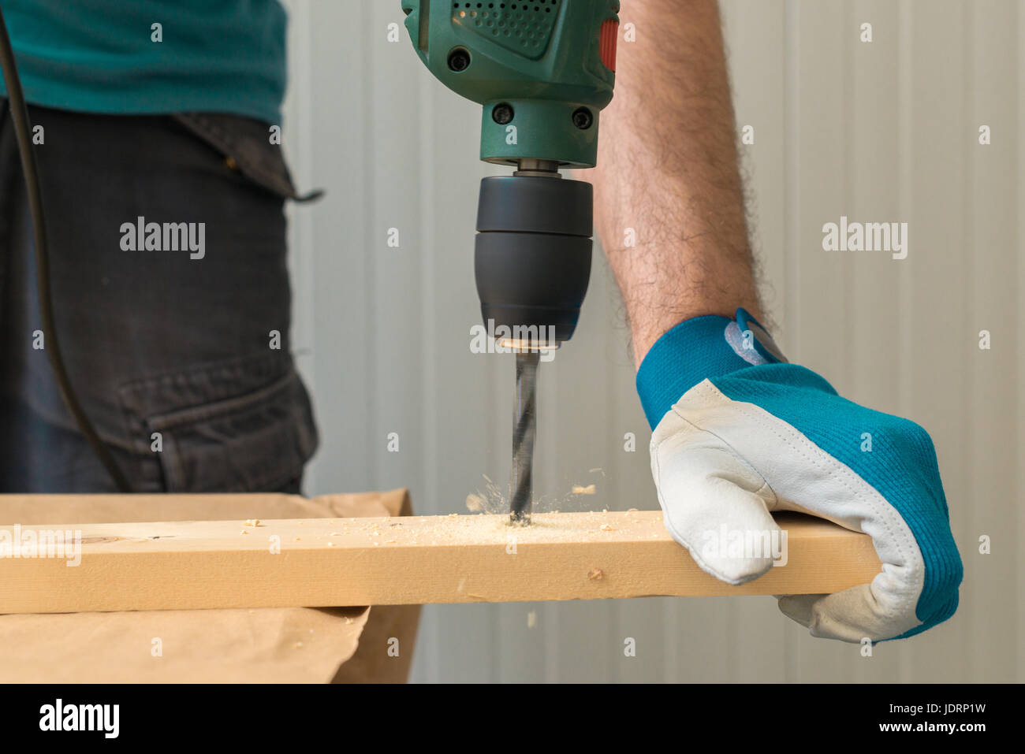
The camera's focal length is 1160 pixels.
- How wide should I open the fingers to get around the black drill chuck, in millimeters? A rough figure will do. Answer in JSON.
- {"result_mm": 42}
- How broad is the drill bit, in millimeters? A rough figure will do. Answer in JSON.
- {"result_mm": 8}
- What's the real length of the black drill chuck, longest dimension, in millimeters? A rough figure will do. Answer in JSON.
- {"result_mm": 60}
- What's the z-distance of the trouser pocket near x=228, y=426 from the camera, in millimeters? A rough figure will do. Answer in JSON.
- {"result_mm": 608}
